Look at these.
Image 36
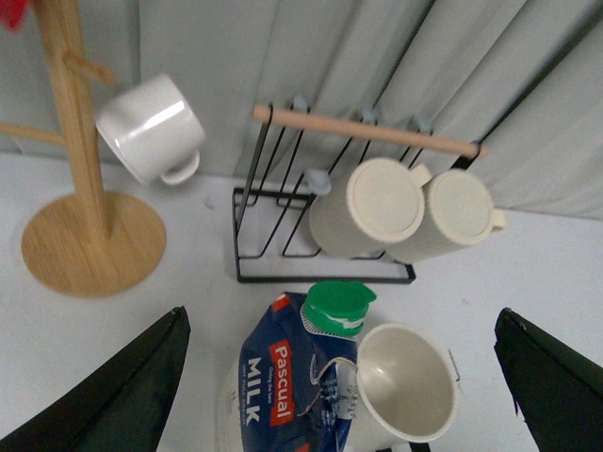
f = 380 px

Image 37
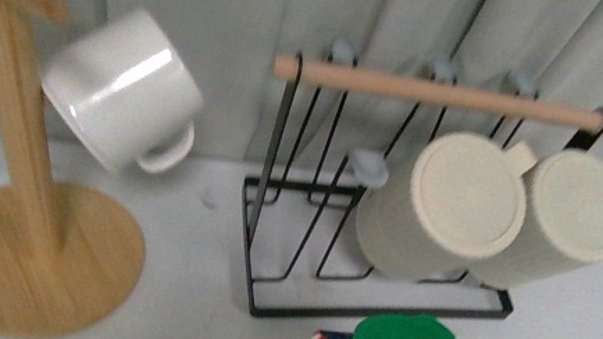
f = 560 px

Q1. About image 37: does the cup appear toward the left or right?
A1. Left

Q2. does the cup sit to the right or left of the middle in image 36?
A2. Left

